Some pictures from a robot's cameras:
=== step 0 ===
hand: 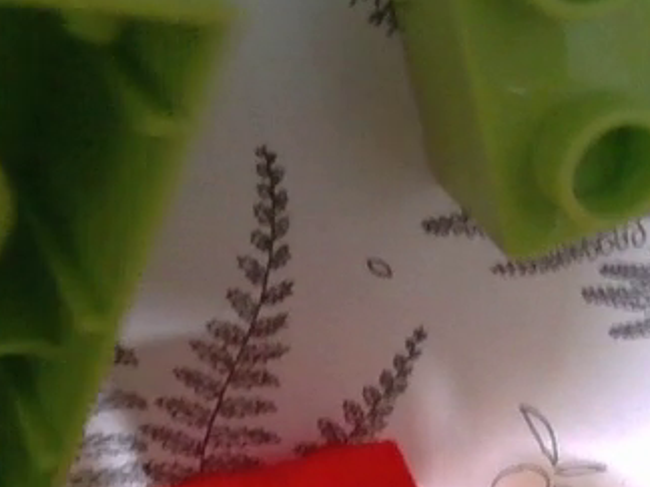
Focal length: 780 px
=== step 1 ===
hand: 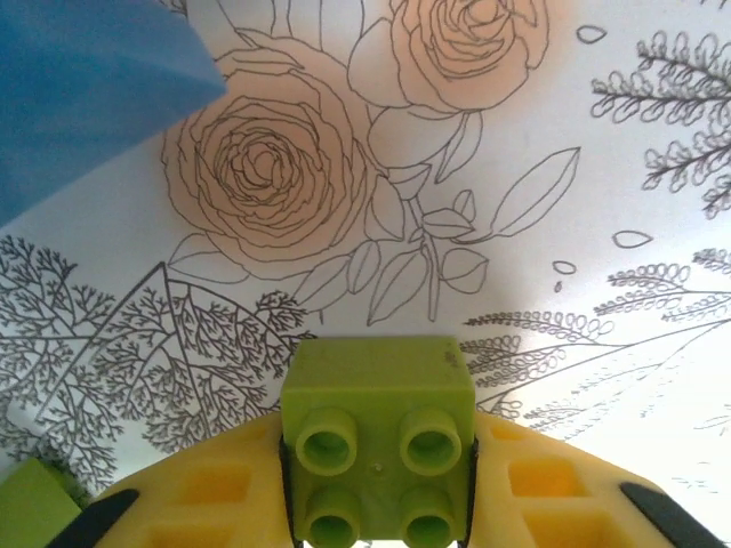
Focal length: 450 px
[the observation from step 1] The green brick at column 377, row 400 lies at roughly 73 mm from the camera.
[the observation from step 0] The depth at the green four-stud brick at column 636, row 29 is 59 mm.
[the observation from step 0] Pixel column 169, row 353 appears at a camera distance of 85 mm.
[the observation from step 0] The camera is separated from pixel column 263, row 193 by 80 mm.
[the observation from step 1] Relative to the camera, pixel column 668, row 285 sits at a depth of 85 mm.
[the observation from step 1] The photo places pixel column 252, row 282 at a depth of 87 mm.
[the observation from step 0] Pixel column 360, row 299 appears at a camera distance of 87 mm.
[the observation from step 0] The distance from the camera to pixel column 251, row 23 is 73 mm.
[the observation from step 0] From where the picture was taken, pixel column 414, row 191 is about 83 mm away.
